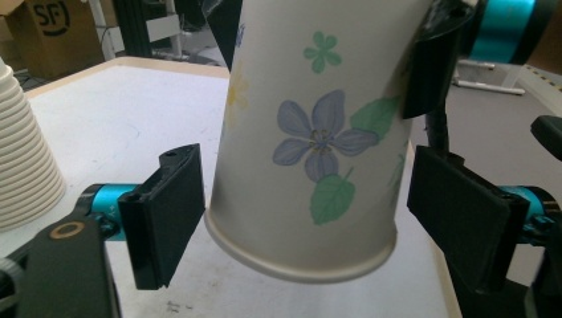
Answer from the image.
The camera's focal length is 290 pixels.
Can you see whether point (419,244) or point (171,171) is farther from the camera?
point (419,244)
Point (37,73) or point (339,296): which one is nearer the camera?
point (339,296)
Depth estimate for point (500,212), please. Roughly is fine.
6 centimeters
